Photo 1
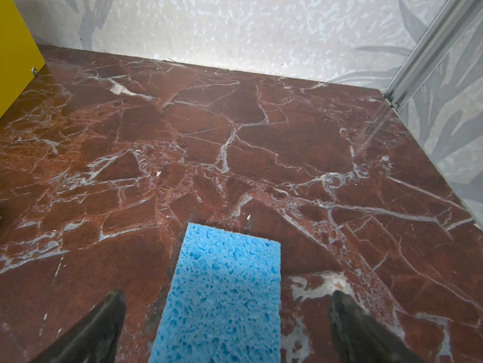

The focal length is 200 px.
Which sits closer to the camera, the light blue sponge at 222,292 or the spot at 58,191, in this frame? light blue sponge at 222,292
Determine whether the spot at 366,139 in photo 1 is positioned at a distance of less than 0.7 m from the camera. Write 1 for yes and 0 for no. 1
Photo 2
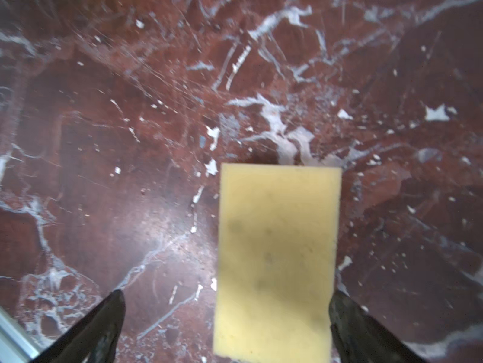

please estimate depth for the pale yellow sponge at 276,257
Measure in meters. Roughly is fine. 0.13
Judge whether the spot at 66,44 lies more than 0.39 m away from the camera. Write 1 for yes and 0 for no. 0
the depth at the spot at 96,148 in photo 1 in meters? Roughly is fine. 0.21
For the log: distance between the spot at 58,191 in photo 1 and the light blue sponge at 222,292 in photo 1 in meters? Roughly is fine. 0.17
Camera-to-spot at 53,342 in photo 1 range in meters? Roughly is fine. 0.12
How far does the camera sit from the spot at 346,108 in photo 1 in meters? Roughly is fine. 0.34
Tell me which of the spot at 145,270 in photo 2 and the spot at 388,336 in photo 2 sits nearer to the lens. spot at 388,336 in photo 2
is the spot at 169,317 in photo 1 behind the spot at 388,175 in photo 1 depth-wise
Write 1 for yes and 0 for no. 0
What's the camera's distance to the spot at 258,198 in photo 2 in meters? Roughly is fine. 0.13
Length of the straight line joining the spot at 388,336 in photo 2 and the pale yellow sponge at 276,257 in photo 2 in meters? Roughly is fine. 0.06
